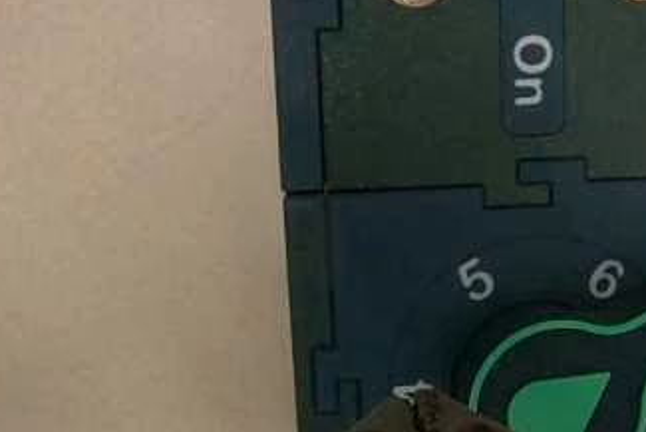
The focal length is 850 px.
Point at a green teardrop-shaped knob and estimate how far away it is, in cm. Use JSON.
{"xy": [583, 397], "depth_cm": 18.9}
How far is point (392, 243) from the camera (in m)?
0.20
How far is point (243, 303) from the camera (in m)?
0.29
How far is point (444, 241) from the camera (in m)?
0.20
